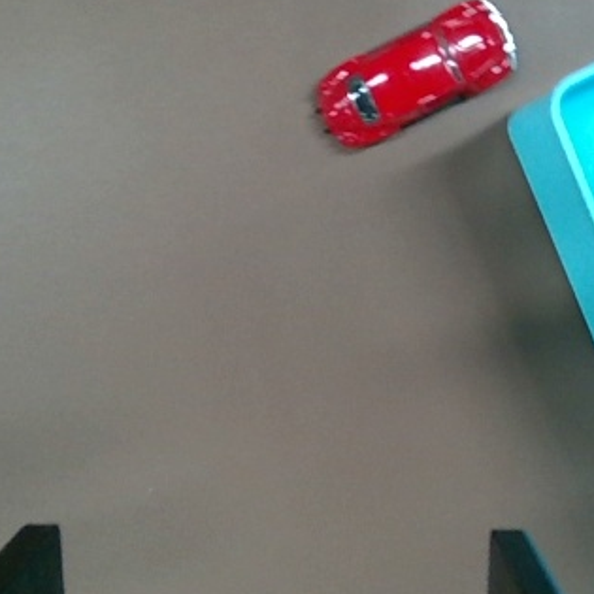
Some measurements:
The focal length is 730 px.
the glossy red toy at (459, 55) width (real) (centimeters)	4.2
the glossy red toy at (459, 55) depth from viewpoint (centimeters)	38.6
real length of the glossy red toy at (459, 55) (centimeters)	11.1
